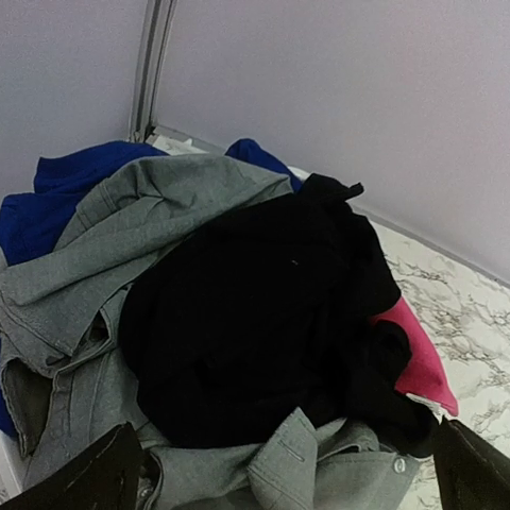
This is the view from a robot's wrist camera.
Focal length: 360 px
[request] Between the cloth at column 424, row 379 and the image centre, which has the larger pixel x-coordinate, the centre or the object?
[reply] The object
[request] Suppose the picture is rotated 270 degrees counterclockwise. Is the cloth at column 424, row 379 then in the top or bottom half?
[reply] Bottom
